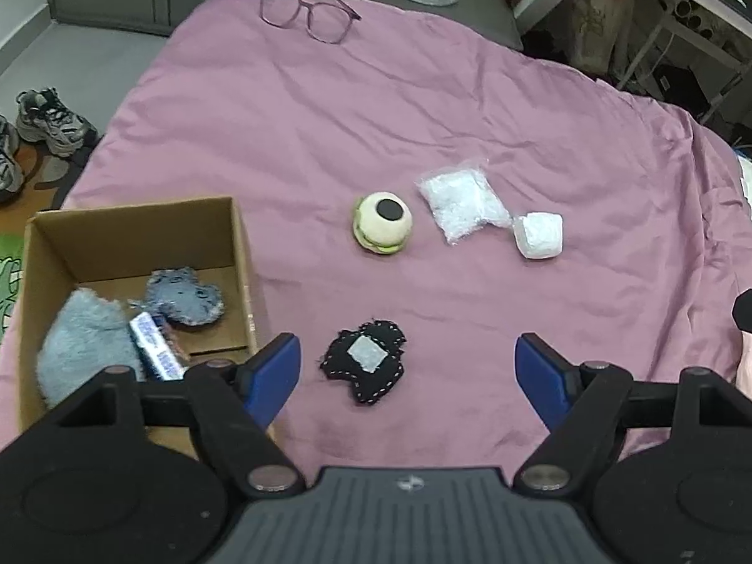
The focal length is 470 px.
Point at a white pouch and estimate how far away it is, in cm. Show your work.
Pixel: (538, 235)
Edges: (514, 236), (563, 236)
Apparent size = 563 - 514 = 49 px
Physical size ~ 4.8 cm
Distance = focal length * physical size / apparent size = 470 * 4.8 / 49 = 46.0 cm
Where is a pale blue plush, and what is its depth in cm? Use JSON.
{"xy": [86, 339], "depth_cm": 23.0}
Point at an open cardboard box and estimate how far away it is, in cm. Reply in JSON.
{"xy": [132, 226], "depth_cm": 28.5}
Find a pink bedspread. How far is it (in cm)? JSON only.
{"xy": [477, 101], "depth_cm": 56.4}
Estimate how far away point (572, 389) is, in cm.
10.4
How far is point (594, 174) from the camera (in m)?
0.538
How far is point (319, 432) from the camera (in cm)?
31.7
